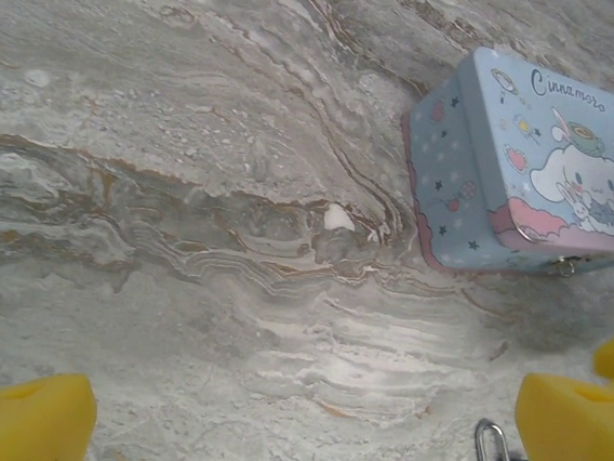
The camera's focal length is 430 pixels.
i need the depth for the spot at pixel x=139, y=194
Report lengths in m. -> The spot at pixel x=139, y=194 sits about 0.213 m away.
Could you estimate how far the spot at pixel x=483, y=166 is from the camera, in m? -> Estimated at 0.246 m.
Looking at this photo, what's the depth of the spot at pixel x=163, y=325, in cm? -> Approximately 19.9 cm.
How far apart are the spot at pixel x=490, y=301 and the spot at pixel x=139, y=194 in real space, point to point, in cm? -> Roughly 24.9 cm in a straight line.
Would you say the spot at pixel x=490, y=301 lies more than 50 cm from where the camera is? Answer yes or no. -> No.
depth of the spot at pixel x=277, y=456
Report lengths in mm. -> I'd say 205 mm.
